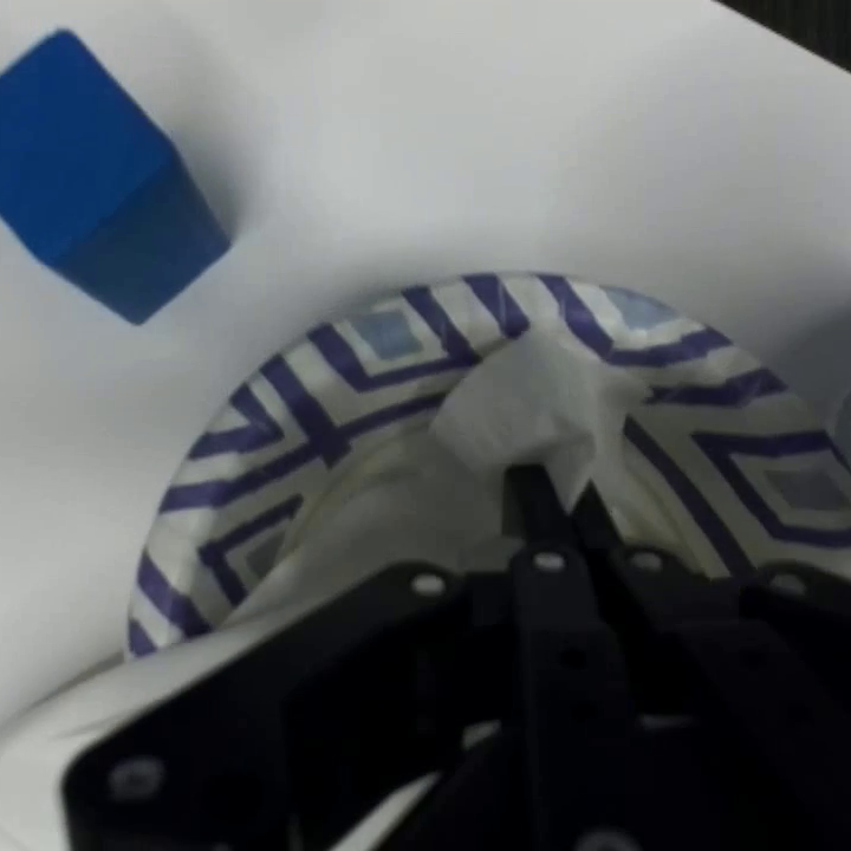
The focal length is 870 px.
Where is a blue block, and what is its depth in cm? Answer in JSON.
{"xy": [84, 167], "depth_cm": 14.4}
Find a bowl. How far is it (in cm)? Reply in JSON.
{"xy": [260, 437], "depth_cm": 18.8}
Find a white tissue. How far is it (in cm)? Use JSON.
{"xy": [526, 401], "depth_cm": 17.7}
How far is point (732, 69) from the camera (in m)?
0.22
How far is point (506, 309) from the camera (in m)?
0.19
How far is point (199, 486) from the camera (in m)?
0.19
